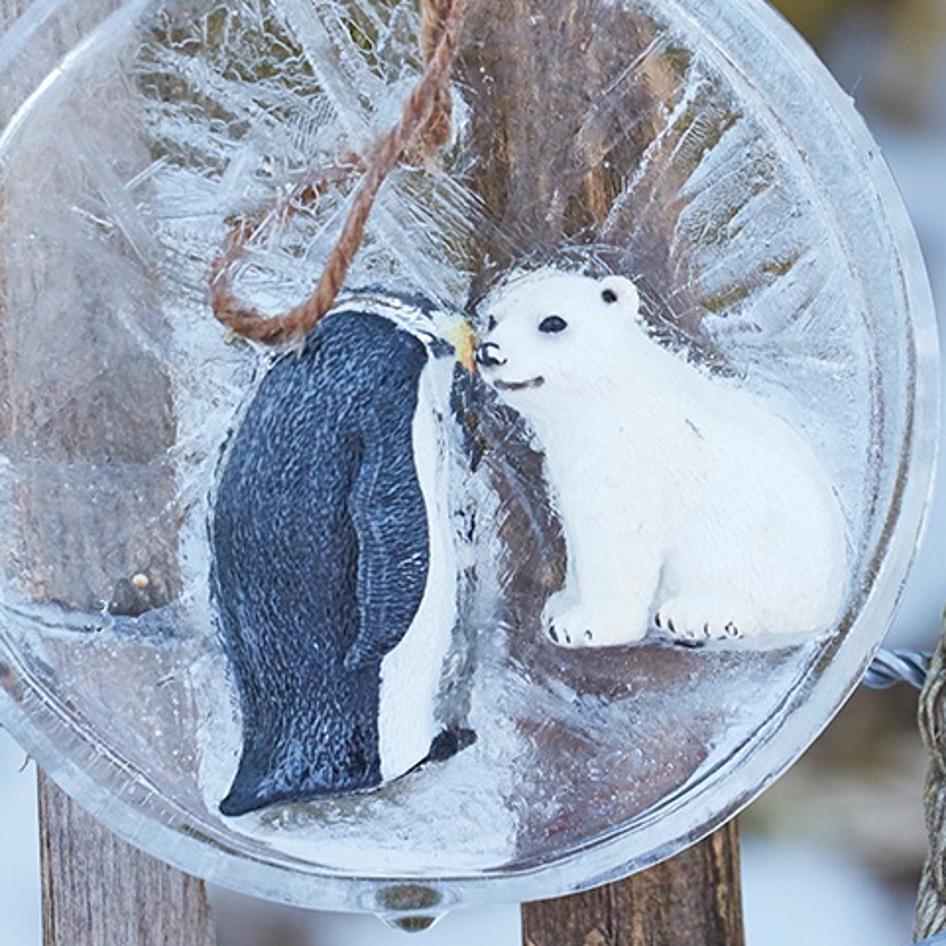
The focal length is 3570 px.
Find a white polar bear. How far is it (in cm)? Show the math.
Location: (661, 474)
Opposite edges: (504, 282), (791, 636)
Size in the image = √((791 − 504)² + (636 − 282)²) = 456 px
Real size ≈ 6.6 cm
Distance from the camera = focal length × real size / size in the image = 3570 × 6.6 / 456 = 51.7 cm
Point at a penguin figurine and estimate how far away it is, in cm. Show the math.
Location: (343, 557)
Opposite edges: (313, 799), (372, 292)
Size in the image = √((372 − 313)² + (799 − 292)²) = 510 px
Real size ≈ 7.3 cm
Distance from the camera = focal length × real size / size in the image = 3570 × 7.3 / 510 = 51.1 cm
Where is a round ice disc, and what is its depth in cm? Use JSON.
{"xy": [459, 417], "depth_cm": 52.0}
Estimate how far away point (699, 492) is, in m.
0.517
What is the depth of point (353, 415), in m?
0.505
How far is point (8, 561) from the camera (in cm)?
53.3
